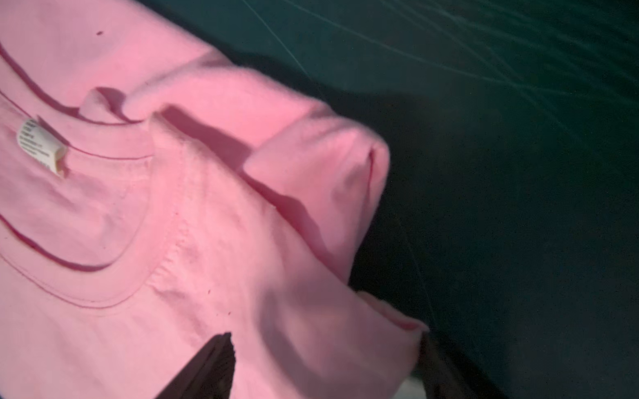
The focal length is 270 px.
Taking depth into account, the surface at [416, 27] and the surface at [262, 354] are 0.13 m apart.
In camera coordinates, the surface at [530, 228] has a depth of 0.09 m.
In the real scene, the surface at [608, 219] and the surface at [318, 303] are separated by 0.09 m, point to point.
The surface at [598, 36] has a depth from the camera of 0.08 m.
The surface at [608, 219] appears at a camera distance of 0.08 m.
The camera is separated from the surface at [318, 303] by 0.10 m.
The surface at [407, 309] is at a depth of 0.10 m.
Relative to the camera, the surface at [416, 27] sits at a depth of 0.10 m.
